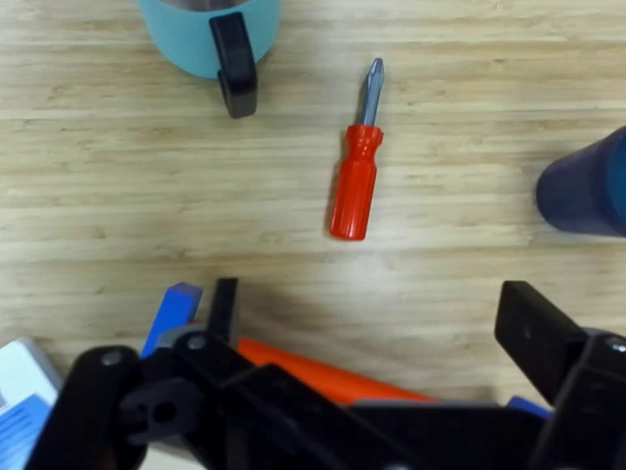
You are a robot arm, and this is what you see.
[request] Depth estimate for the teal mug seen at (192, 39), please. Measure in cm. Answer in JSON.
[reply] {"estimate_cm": 26.1}
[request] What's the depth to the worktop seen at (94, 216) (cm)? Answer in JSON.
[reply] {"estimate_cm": 31.4}
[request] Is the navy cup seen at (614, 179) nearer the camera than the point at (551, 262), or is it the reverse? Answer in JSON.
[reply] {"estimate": "navy cup seen at (614, 179)"}
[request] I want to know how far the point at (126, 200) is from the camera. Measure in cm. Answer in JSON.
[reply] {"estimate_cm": 31.7}
